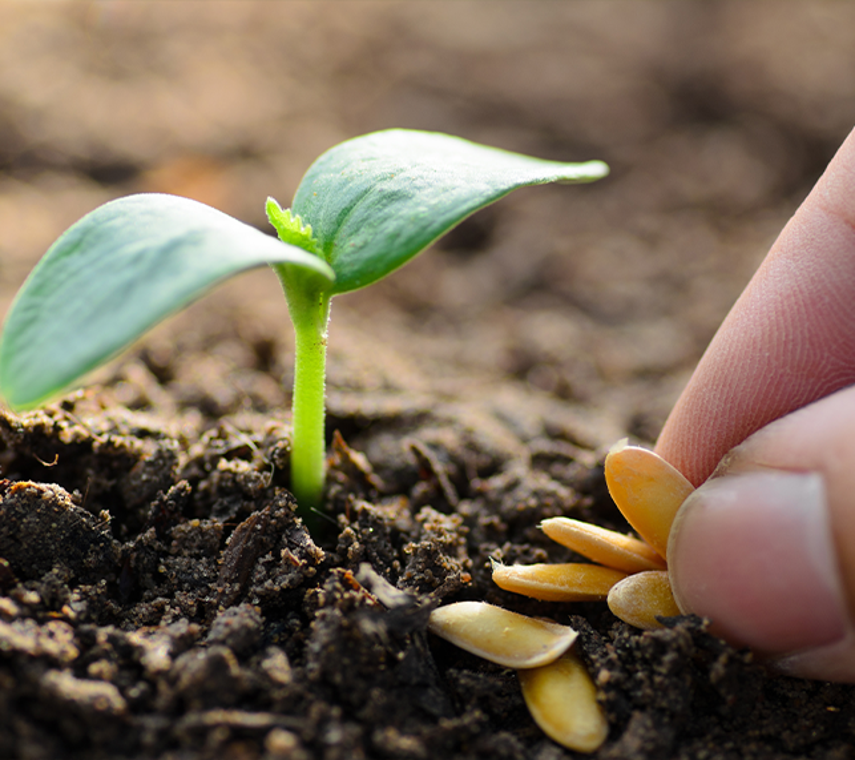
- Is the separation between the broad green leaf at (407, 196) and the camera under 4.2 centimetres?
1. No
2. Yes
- 1
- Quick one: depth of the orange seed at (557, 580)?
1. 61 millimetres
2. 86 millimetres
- 2
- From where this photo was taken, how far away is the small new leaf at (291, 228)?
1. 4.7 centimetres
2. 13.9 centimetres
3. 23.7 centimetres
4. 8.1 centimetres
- 4
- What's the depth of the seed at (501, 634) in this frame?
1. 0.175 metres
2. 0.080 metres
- 2
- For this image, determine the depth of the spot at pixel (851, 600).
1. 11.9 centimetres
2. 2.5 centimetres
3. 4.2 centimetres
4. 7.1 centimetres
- 4
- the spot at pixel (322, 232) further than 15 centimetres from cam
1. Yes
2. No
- 2
